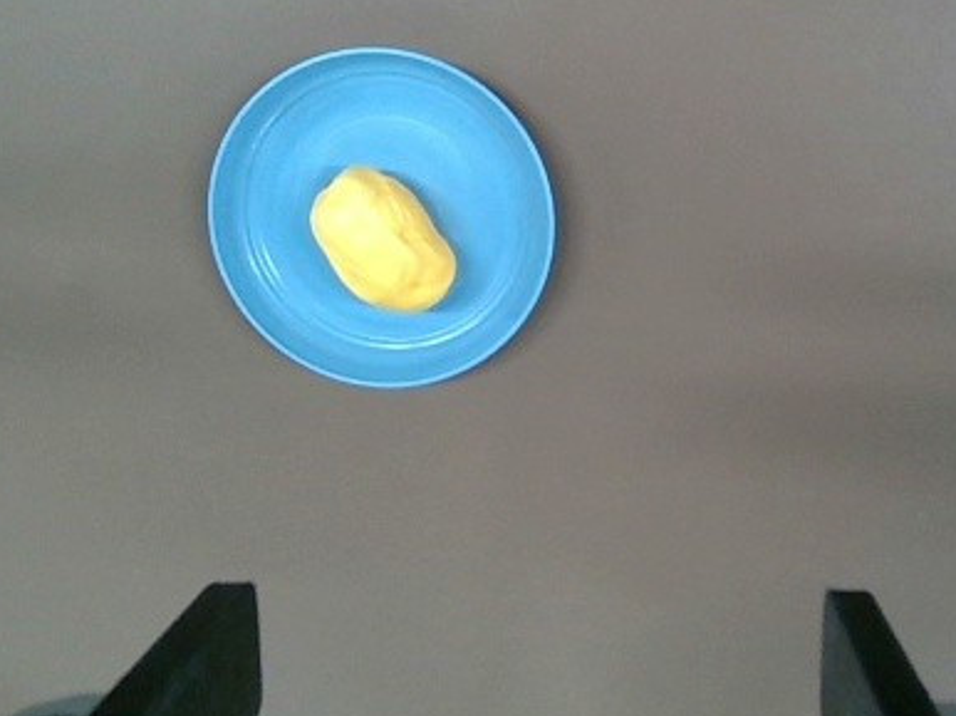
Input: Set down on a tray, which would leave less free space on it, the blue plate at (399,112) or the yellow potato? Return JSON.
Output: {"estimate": "the blue plate"}
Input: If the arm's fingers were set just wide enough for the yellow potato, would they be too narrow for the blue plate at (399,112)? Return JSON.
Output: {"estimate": "yes"}
